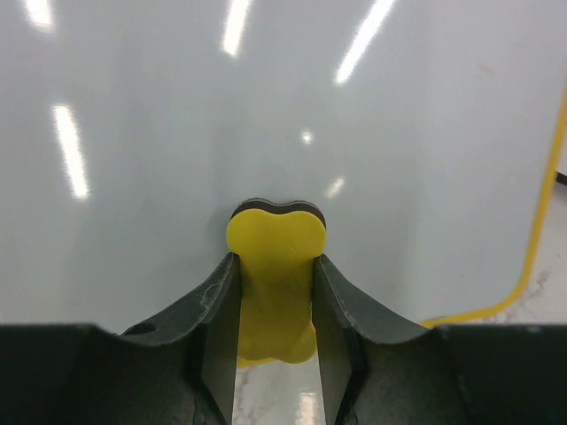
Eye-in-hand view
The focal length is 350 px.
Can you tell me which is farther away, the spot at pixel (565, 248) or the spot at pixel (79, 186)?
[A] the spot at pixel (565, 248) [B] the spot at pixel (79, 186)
A
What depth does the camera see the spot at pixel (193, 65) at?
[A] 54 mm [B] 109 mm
B
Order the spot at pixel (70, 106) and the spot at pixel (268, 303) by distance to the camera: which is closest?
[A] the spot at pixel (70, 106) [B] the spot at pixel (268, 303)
A
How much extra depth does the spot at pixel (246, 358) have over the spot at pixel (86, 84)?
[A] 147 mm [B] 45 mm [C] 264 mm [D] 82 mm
B
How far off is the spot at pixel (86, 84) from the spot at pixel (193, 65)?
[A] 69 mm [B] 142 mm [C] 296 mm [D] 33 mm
D
